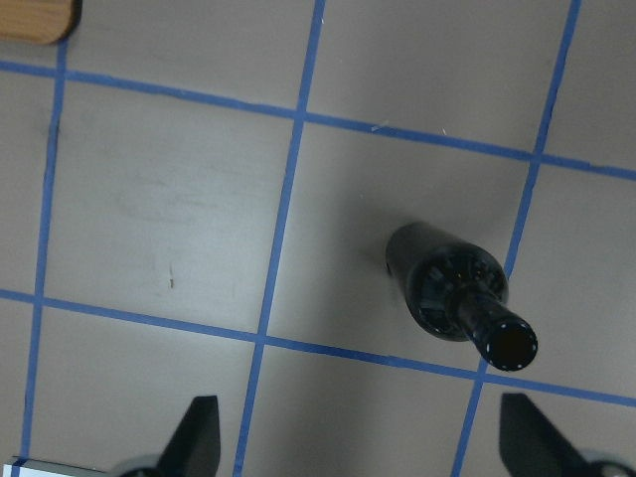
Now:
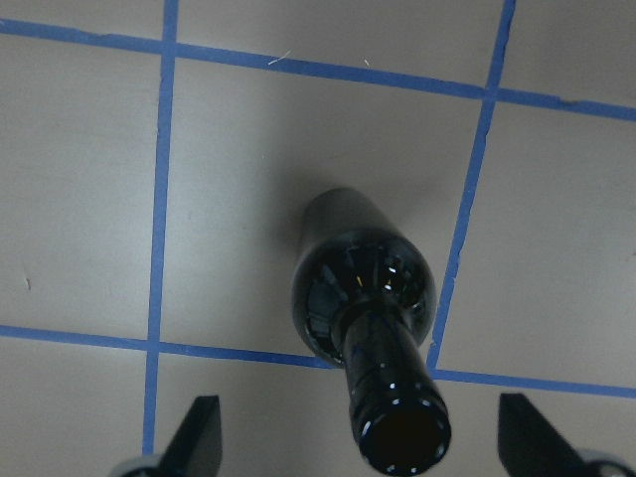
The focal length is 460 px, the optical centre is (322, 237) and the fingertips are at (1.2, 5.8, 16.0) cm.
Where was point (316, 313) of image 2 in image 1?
[428, 299]
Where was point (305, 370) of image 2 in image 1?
[377, 367]
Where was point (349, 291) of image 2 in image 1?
[453, 282]
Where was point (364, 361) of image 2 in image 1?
[478, 311]
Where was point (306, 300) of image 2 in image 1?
[419, 289]
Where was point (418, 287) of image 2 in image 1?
[498, 286]
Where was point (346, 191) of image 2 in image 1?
[424, 224]
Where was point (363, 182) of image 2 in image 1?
[436, 219]
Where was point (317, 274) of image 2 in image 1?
[426, 273]
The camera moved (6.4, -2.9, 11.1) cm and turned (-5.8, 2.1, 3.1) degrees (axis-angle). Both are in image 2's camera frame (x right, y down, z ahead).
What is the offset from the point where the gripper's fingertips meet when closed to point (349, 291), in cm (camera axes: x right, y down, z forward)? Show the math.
In image 1: (453, 282)
Lens distortion: small
Corrected for the turn = (453, 282) rotated by (5.8, -2.1, -3.1) degrees = (435, 229)
Disparity in x = 435 - 349 = 86 px
Pixels from centre = 435 - 322 = 113 px
Depth = (focal length · move right - pixels from centre · move ahead) / disparity = (460 · 6.4 - 113 · 11.1) / 86 = (2944 - 1254.3) / 86 = 1689.7 / 86 = 19.6 cm
Right of the camera = (x - centre x) · depth / focal length = (349 - 322) · 19.6 / 460 = 1.2 cm
Down from the camera = (y - centre y) · depth / focal length = (291 - 237) · 19.6 / 460 = 2.3 cm
From the fingertips = (right, down, depth) - fingertips = (1.2, 2.3, 19.6) - (1.2, 5.8, 16.0) = (0.0, -3.5, 3.6) cm
Between the fingers? no
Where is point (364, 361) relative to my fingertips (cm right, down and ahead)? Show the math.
In image 1: (478, 311)
Lens distortion: small
Corrected for the turn = (478, 311) rotated by (5.8, -2.1, -3.1) degrees = (460, 255)
Disparity in y = 255 - 361 = -106 px
Pixels from centre = 255 - 237 = 18 px
Depth = (focal length · move down - pixels from centre · move ahead) / disparity = (460 · (-2.9) - 18 · 11.1) / (-106) = (-1334 - 199.8) / (-106) = -1533.8 / (-106) = 14.5 cm
Right of the camera = (x - centre x) · depth / focal length = (364 - 322) · 14.5 / 460 = 1.3 cm
Down from the camera = (y - centre y) · depth / focal length = (361 - 237) · 14.5 / 460 = 3.9 cm
From the fingertips = (right, down, depth) - fingertips = (1.3, 3.9, 14.5) - (1.2, 5.8, 16.0) = (0.1, -1.9, -1.5) cm
Between the fingers? no
